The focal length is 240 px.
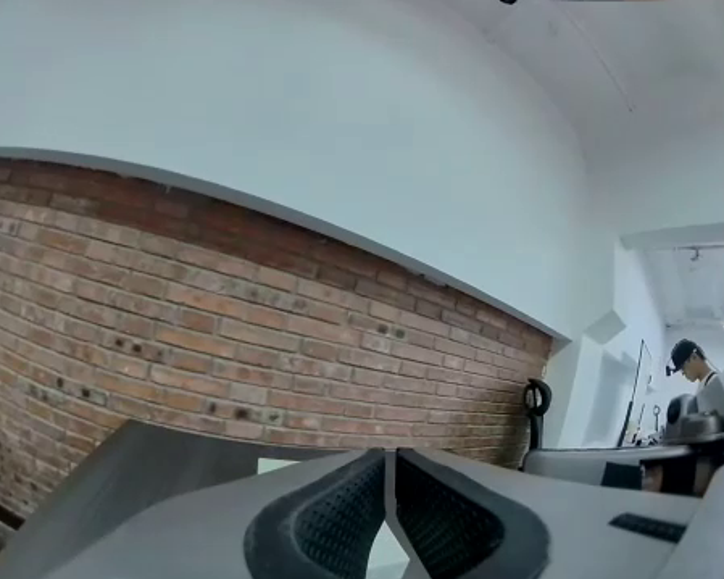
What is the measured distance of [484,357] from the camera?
98.5cm

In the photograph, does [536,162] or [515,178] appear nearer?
[515,178]

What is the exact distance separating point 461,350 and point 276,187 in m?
0.883

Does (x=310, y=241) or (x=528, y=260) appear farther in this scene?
(x=528, y=260)

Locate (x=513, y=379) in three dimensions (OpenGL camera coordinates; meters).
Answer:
(0.779, -0.449, -1.048)

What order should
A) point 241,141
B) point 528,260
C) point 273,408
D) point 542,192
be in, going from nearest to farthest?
point 241,141, point 273,408, point 528,260, point 542,192

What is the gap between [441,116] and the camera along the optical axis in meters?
0.833

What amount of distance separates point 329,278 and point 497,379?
2.994 ft

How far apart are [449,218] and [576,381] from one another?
3.845 feet

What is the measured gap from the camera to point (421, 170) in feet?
2.525

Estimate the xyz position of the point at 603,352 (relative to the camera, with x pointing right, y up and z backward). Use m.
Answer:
(1.736, -0.391, -1.224)

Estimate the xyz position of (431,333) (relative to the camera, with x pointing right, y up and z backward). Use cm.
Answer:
(26.5, -16.4, -89.2)

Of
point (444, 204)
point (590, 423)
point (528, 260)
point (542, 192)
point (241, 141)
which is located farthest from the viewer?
point (590, 423)

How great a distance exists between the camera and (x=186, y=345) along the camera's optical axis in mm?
606

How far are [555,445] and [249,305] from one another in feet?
5.199

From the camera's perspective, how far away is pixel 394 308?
845mm

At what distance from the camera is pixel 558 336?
42.63 inches

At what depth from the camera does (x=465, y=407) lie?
92.1cm

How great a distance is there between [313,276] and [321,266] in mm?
40

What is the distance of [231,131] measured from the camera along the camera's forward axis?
0.572m

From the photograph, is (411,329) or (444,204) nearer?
(444,204)

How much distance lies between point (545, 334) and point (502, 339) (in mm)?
437

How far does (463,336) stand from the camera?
947 mm
